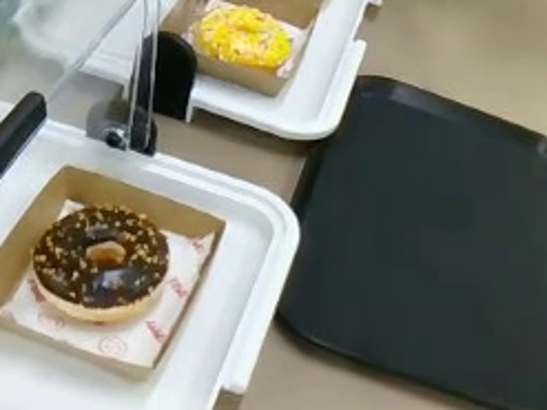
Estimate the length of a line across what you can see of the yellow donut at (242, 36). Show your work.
True size ~ 9.2 cm
Edge pixels: (195, 29), (292, 43)
Size in the image = sqrt((292 - 195)**2 + (43 - 29)**2) = 98 px
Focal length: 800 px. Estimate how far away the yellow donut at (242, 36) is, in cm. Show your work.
Depth = focal length * true size / size in the image = 800 * 9.2 / 98 = 75.1 cm
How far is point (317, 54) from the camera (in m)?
0.79
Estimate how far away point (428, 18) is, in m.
0.89
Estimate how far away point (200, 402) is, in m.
0.50
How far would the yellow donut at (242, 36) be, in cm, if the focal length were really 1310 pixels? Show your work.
Depth = focal length * true size / size in the image = 1310 * 9.2 / 98 = 123.0 cm
